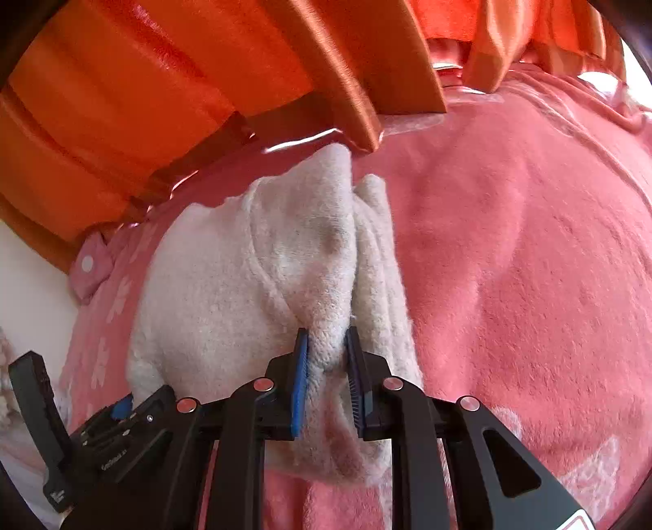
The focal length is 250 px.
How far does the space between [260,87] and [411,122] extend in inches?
8.49

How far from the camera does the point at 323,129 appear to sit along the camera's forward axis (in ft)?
1.134

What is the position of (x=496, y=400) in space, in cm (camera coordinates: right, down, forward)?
(10.0, 7.6, 10.7)

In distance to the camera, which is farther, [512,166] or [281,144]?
[281,144]

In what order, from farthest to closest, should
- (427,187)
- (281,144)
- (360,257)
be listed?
(281,144) → (427,187) → (360,257)

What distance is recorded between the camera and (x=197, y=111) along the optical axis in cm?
32.3

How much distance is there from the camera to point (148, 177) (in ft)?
1.392

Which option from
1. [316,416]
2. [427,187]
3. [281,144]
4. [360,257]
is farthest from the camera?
[281,144]

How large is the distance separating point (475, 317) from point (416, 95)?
0.284 m

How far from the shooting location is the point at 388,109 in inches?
11.54

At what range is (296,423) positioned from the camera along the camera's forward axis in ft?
0.218

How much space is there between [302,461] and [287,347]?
0.064 meters

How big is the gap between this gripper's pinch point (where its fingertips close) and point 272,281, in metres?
0.047

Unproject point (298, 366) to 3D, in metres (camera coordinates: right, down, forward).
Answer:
(-0.010, 0.037, 0.091)

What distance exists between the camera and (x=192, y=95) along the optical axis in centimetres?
29.1

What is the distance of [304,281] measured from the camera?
0.138 meters

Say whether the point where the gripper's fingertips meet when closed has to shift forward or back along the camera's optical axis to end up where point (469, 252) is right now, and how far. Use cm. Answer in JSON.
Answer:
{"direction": "forward", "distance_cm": 4.2}

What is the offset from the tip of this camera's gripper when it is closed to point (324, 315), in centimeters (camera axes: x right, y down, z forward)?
(-0.2, -1.5, -0.8)

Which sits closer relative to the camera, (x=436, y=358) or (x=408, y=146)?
(x=436, y=358)

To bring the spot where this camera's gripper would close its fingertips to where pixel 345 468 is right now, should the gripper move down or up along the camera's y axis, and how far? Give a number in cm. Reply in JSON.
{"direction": "down", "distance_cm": 6.3}

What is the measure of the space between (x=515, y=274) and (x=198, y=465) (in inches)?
8.19

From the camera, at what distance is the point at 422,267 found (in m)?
0.181

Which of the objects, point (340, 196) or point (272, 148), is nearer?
point (340, 196)

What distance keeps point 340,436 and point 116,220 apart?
2.240ft

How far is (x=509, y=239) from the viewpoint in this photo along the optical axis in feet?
0.529

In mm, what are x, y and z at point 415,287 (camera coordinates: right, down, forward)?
(65, 12, 175)

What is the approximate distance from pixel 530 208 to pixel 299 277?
20.9cm
